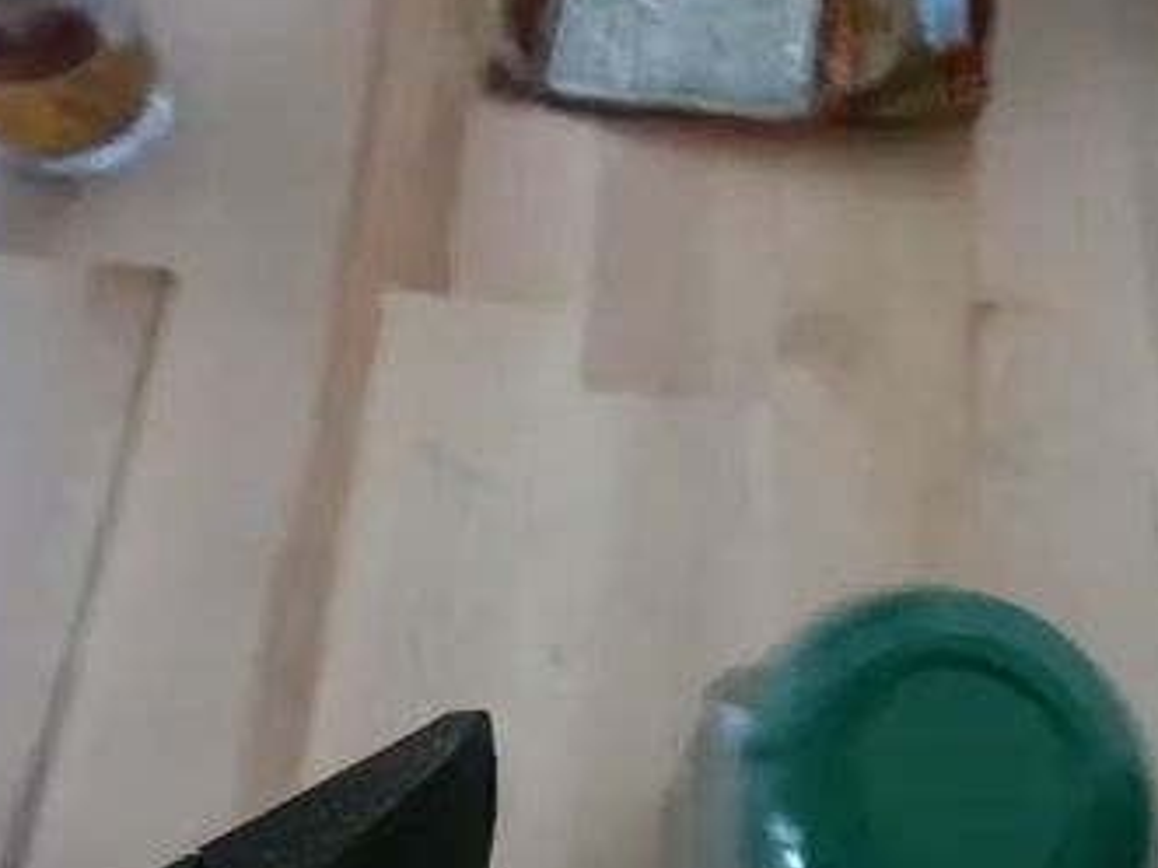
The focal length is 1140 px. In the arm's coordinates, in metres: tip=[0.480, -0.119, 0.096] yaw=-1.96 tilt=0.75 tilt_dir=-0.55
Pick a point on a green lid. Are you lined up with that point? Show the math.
Green lid: pixel (963, 810)
Where the gripper would land if lowered vertically: (843, 762)
Gap right in the image: about 0.013 m
Gap up in the image: about -0.005 m
Image right, in the arm's axes = (cos(yaw), sin(yaw)) = (cos(-1.96), sin(-1.96)) = (-0.379, -0.925)
Image up, in the arm's axes = (-sin(yaw), cos(yaw)) = (0.925, -0.379)
Move = gap right * image right + gap up * image up = 0.013 * (-0.379, -0.925) + (-0.005) * (0.925, -0.379) = (-0.010, -0.010) m
Goal = tip + move = (0.480, -0.119) + (-0.010, -0.010) = (0.470, -0.129) m
Distance to move = sqrt((-0.010)^2 + (-0.010)^2) = 0.014 m
Lined up (within 0.02 m)? 0.014 < 0.02, so yes
